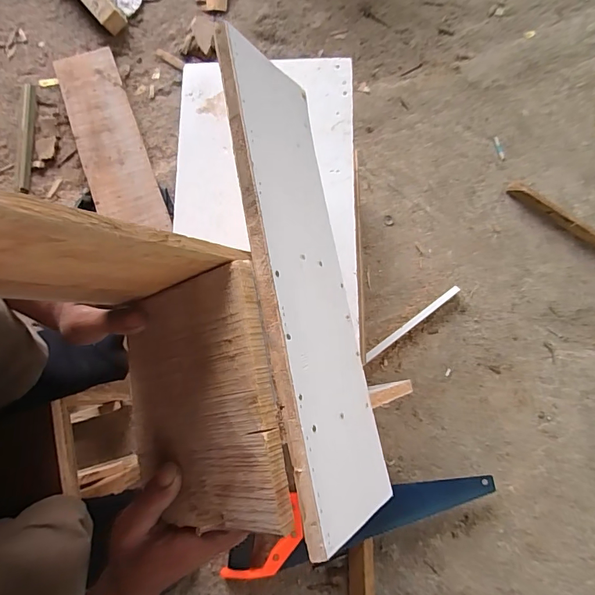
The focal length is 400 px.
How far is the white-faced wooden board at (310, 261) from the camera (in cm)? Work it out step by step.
Opposite edges: (227, 23), (334, 553)
Real size ≈ 45.4 cm
Apparent size = √((334 - 227)² + (553 - 23)²) = 541 px
Depth = focal length × real size / apparent size = 400 × 45.4 / 541 = 33.6 cm
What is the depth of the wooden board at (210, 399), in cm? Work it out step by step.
Opposite edges: (222, 265), (271, 534)
Real size ≈ 20.7 cm
Apparent size = √((271 - 222)² + (534 - 265)²) = 273 px
Depth = focal length × real size / apparent size = 400 × 20.7 / 273 = 30.3 cm
